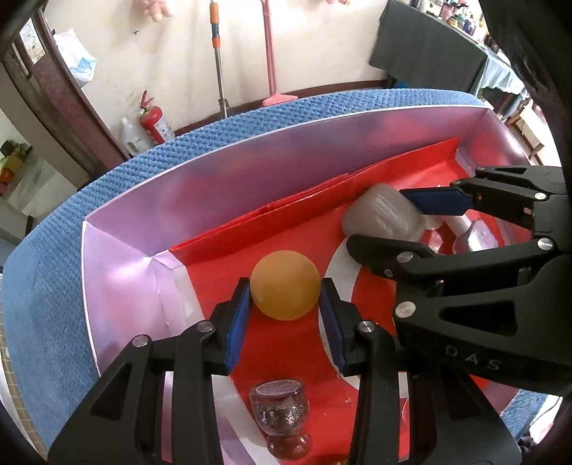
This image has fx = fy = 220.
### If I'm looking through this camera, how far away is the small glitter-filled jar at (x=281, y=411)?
It's roughly 8.3 centimeters from the lens.

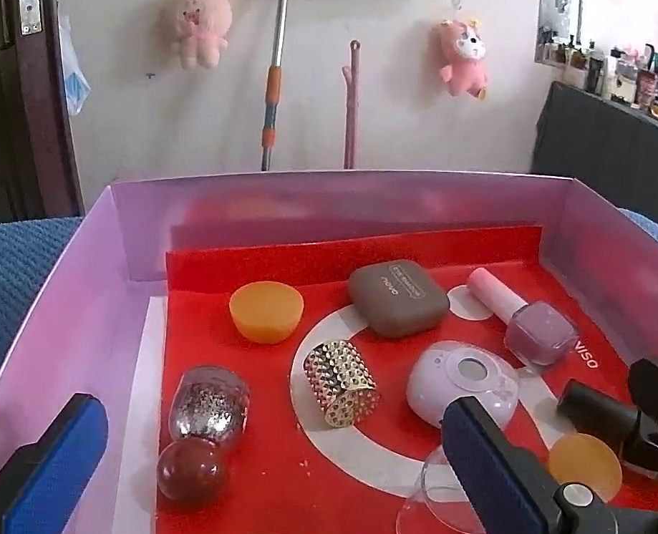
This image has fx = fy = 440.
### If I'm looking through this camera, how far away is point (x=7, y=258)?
It's roughly 27.3 centimeters from the lens.

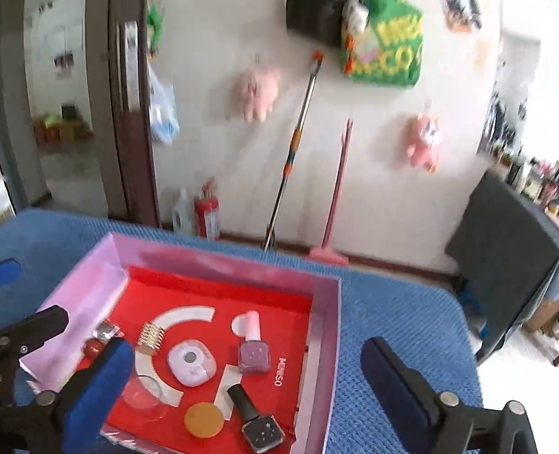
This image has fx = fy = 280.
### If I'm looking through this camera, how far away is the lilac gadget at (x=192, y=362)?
It's roughly 25.0 centimeters from the lens.

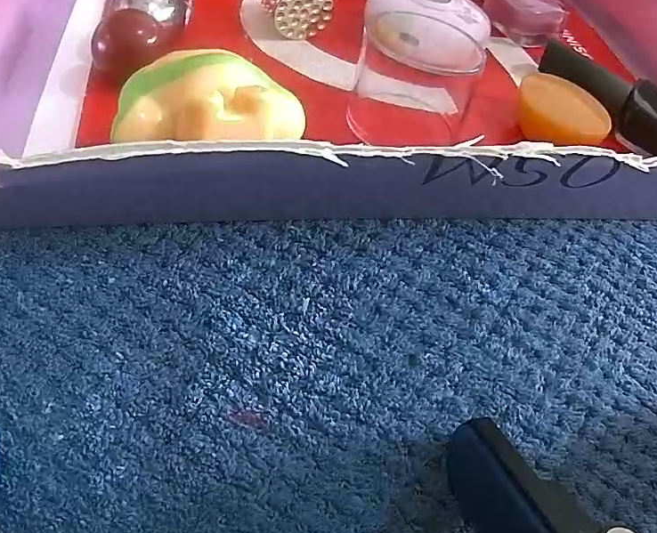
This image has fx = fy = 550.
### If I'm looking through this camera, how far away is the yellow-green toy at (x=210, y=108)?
It's roughly 11.1 centimeters from the lens.

